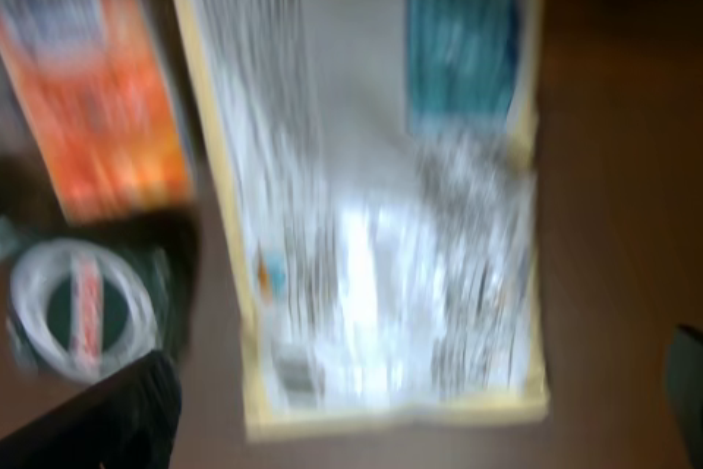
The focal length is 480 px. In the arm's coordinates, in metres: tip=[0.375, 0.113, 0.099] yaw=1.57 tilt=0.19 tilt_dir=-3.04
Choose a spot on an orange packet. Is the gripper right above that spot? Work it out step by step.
Orange packet: at (66, 19)
Where the gripper would land: (413, 264)
Error right in the picture ≈ -0.116 m
Error up in the picture ≈ 0.079 m
Picture right, in the arm's axes = (cos(yaw), sin(yaw)) = (cos(1.57), sin(1.57)) = (0.001, 1.000)
Picture up, in the arm's axes = (-sin(yaw), cos(yaw)) = (-1.000, 0.001)
Move = error right × picture right + error up × picture up = -0.116 × (0.001, 1.000) + 0.079 × (-1.000, 0.001) = (-0.079, -0.116) m
New position = tip + move = (0.375, 0.113) + (-0.079, -0.116) = (0.296, -0.003) m
Length of the move = √((-0.079)² + (-0.116)²) = 0.140 m
Lined up (within 0.02 m)? 0.140 ≥ 0.02, so no
